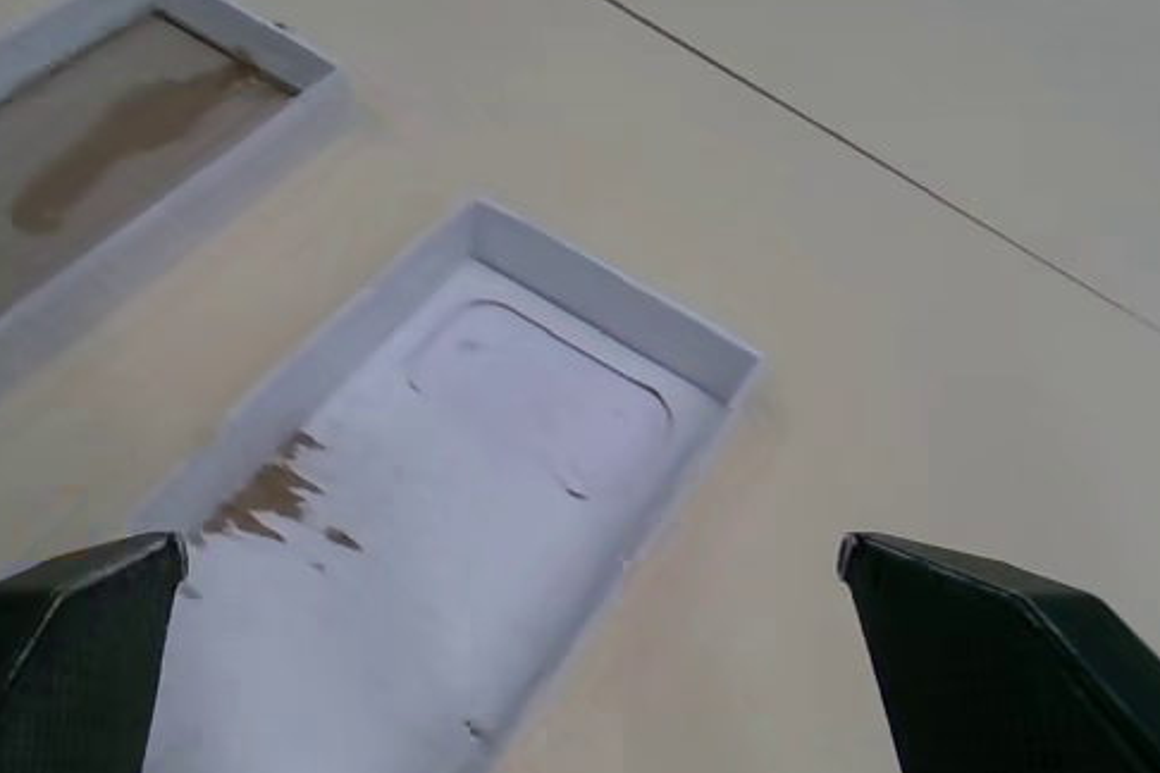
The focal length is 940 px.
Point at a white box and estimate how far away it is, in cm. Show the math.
Position in the image: (414, 516)
Opposite edges: (222, 431), (556, 669)
Span in the image = √((556 − 222)² + (669 − 431)²) = 410 px
True span ≈ 9.8 cm
Depth = focal length × true span / span in the image = 940 × 9.8 / 410 = 22.5 cm
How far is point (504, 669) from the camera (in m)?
0.220
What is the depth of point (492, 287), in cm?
28.0
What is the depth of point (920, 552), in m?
0.089
